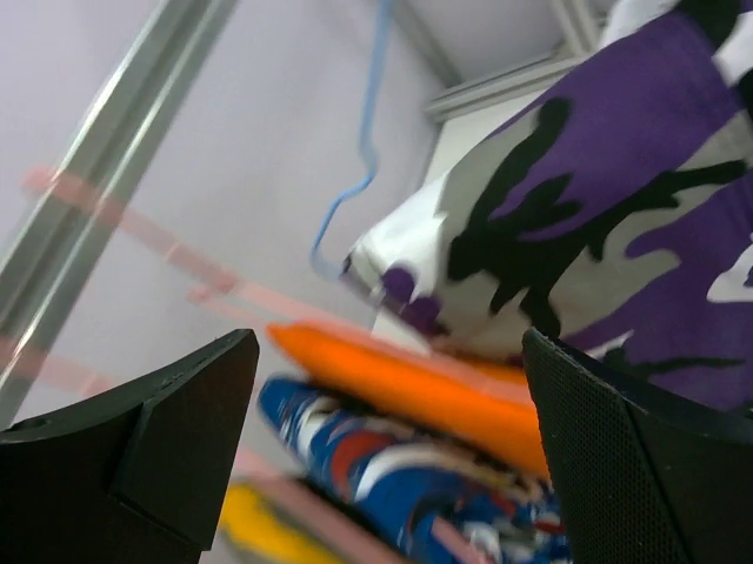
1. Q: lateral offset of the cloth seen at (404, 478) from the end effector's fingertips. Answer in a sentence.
The off-center distance of the cloth seen at (404, 478) from the gripper centerline is 1.1 cm right.
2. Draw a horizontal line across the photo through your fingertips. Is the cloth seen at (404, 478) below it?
Yes.
